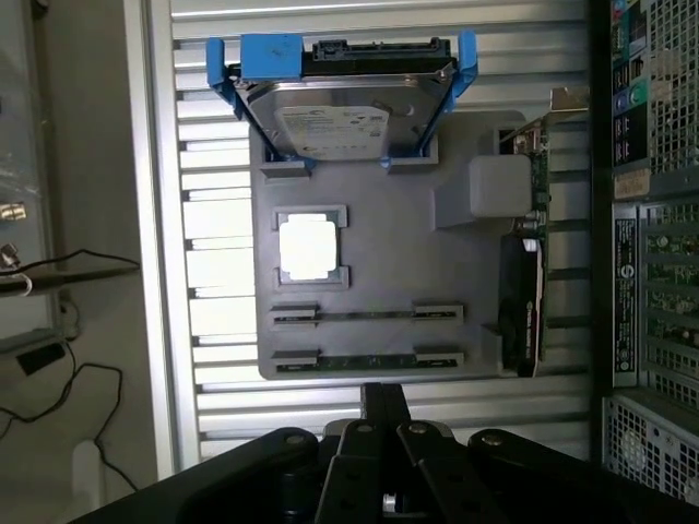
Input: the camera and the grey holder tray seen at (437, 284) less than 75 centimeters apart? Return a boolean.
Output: True
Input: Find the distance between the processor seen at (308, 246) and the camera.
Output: It's roughly 32.5 centimeters from the lens.
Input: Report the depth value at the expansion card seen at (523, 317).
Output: Approximately 27.0 centimeters.
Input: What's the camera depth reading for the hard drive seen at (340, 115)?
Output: 22.7 centimeters from the camera.
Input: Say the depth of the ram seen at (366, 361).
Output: Roughly 33.1 centimeters.
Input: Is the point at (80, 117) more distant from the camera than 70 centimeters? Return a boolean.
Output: True
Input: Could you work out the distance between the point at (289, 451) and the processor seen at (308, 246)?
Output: Estimated: 23.7 centimeters.
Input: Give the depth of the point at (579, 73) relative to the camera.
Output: I'd estimate 33.7 centimeters.
